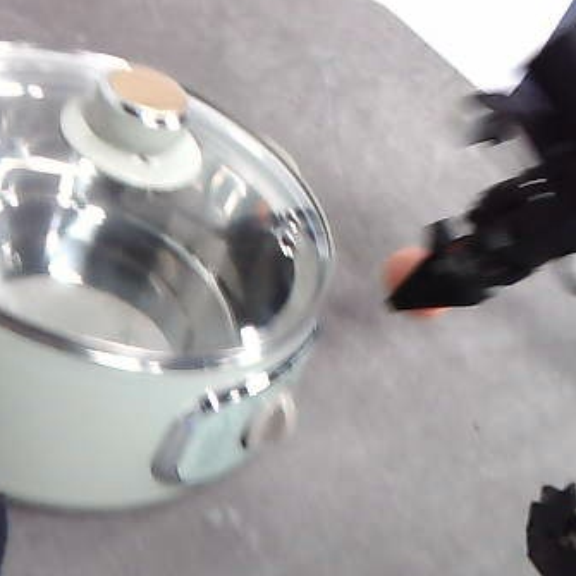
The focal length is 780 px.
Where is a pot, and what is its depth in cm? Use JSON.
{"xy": [81, 270], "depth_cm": 52.2}
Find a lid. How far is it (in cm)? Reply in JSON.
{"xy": [105, 238], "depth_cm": 51.2}
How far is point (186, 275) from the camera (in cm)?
52.0
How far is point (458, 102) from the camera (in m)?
1.03
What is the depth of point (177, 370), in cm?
34.6
